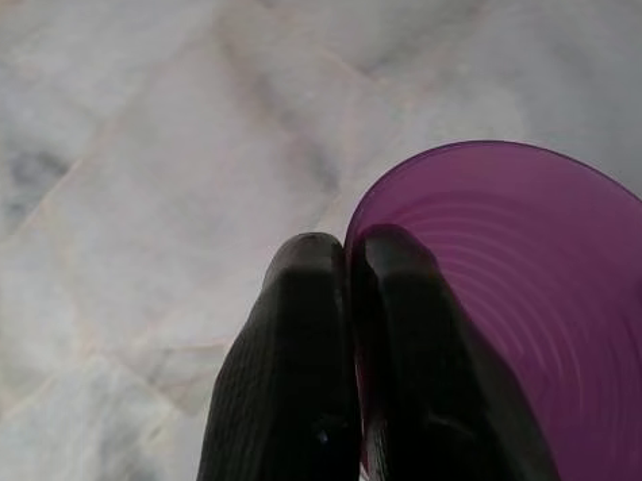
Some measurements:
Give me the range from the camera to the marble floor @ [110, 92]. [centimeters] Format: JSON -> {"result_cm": 72.4}
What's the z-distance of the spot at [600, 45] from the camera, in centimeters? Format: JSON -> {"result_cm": 73.8}
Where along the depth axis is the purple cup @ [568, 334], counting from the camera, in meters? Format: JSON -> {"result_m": 0.126}
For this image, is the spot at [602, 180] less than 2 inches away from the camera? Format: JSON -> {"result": false}
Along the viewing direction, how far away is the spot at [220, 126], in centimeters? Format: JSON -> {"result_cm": 69.5}
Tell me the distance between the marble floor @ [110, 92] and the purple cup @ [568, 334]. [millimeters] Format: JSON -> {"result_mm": 721}
